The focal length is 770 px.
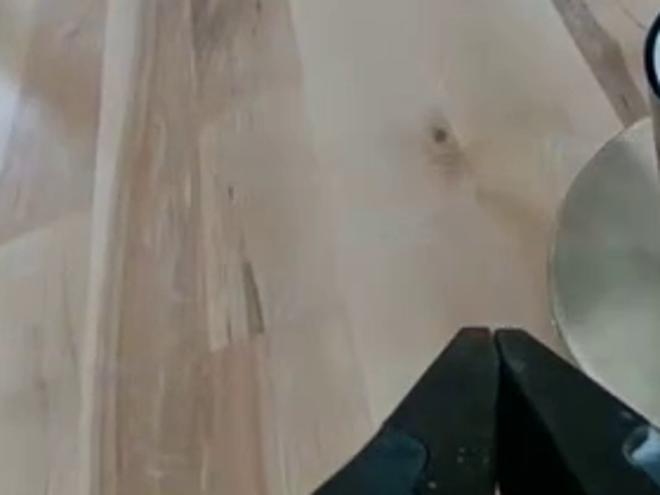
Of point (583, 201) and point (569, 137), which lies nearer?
point (583, 201)

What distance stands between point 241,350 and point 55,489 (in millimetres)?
63

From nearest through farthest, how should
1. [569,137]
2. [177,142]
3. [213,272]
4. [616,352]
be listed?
[616,352], [569,137], [213,272], [177,142]

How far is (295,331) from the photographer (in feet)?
0.711

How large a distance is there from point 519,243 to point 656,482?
5.61 inches

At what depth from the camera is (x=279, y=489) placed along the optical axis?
0.192 metres

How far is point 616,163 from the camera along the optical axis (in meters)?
0.182

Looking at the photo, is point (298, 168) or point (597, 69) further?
point (298, 168)

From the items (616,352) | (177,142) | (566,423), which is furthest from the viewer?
(177,142)

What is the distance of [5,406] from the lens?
24.8cm

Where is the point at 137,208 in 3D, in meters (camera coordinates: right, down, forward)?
(-0.065, -0.014, 0.274)

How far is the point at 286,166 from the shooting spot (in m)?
0.255

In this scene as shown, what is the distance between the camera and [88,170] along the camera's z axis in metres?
0.298

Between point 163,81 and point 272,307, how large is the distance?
12.9 centimetres

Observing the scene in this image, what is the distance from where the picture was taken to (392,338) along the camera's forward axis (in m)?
0.202

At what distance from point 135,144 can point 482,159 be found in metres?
0.139

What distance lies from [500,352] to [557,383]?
0.011 m

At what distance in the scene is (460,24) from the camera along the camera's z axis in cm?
25.7

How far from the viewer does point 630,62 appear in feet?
0.713

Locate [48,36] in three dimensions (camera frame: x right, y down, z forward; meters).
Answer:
(-0.130, -0.099, 0.370)

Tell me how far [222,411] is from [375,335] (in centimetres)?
4.6

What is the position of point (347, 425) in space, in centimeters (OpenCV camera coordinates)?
(0.5, 4.4, 19.4)
